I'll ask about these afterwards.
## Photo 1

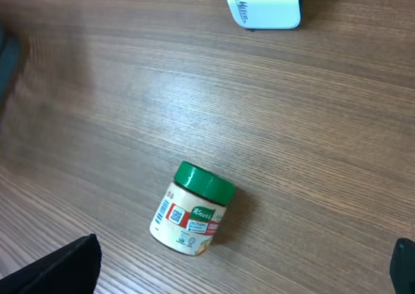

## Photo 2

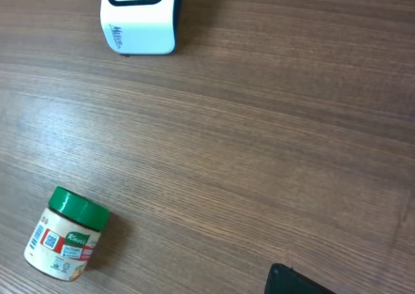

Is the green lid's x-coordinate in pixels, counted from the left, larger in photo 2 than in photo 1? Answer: no
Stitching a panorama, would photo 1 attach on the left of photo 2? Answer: yes
